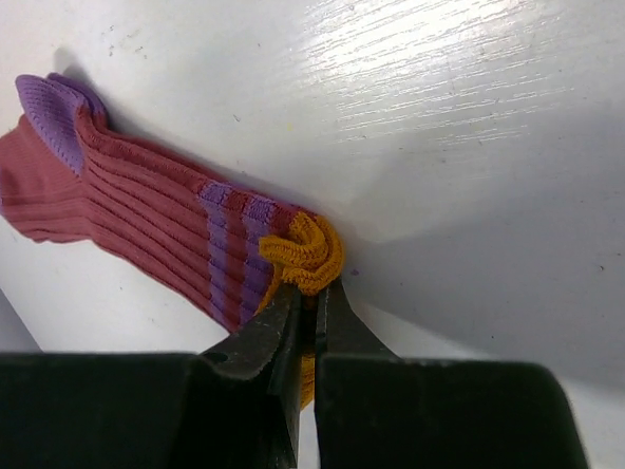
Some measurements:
**How far off is the point at 12,190 from whoever took this picture? Roughly is fine.**
The depth is 242 millimeters.

**How far from the camera would you say the point at 480,126 is? Roughly is fine.**
That's 96 millimeters.

**Does the point at 491,155 lie beyond 56 millimeters of the camera?**
Yes.

**Given 100 millimeters, is the point at 270,359 nearer the camera than that?**
Yes.

**Please identify which of the point at 75,349 and the point at 336,262 is nearest the camera.**
The closer one is the point at 336,262.

**Depth of the point at 306,51 from the viewer? Roughly is fine.**
It's 115 millimeters away.

**What is the distance between the point at 480,126 and the point at 491,155, measured point to point? Roughly is fine.**
I get 8 millimeters.

